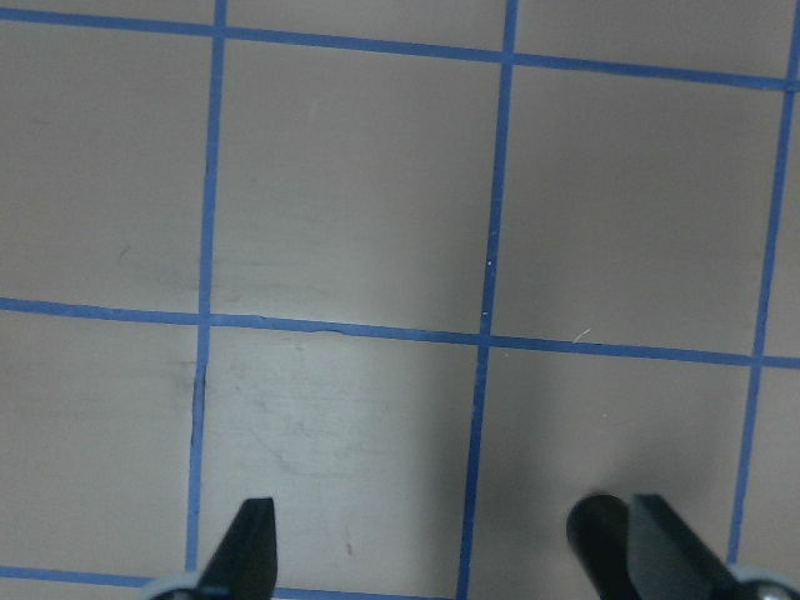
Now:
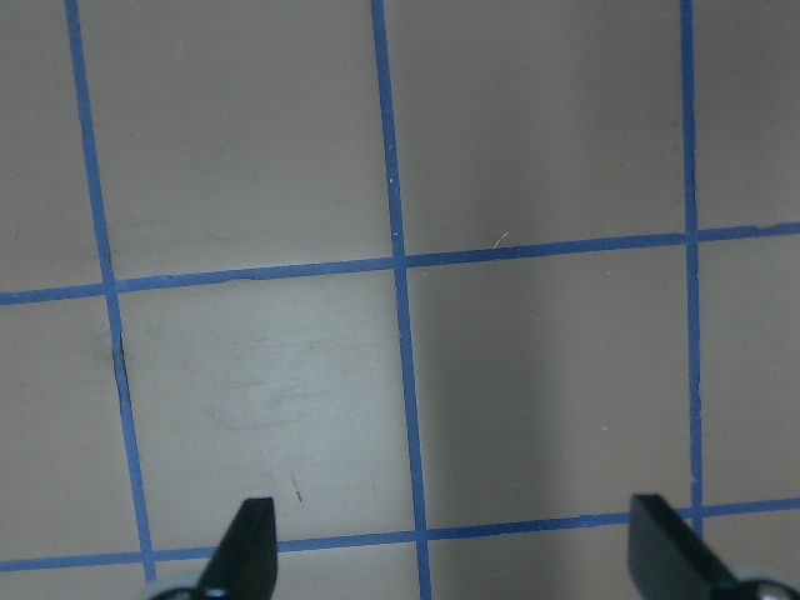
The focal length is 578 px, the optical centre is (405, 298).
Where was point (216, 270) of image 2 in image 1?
[310, 320]
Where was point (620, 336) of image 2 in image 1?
[678, 442]
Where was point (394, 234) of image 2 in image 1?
[483, 313]
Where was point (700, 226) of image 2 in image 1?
[766, 352]
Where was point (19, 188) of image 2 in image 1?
[135, 211]
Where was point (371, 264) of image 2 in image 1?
[458, 338]
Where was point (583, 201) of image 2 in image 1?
[663, 311]
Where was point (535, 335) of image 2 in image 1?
[599, 428]
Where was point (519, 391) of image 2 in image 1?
[575, 479]
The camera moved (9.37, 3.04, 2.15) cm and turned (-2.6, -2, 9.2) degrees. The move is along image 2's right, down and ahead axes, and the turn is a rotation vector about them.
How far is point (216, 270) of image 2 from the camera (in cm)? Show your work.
Match in image 1: (310, 320)
Lens distortion: small
Without the rotation = (310, 320) rotated by (2.6, 2, -9.2) degrees = (333, 307)
Parallax in x = 333 - 216 = 117 px
Pixels from centre = 333 - 405 = -72 px
Depth = (focal length × move right - pixels from centre × move ahead) / parallax = (578 × 9.37 - (-72) × 2.15) / 117 = (5415.86 - (-154.8)) / 117 = 5570.66 / 117 = 47.6 cm
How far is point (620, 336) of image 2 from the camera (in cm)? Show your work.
Match in image 1: (678, 442)
Lens distortion: small
Without the rotation = (678, 442) rotated by (2.6, 2, -9.2) degrees = (718, 370)
Parallax in x = 718 - 620 = 98 px
Pixels from centre = 718 - 405 = 313 px
Depth = (focal length × move right - pixels from centre × move ahead) / parallax = (578 × 9.37 - 313 × 2.15) / 98 = (5415.86 - 672.95) / 98 = 4742.91 / 98 = 48.4 cm
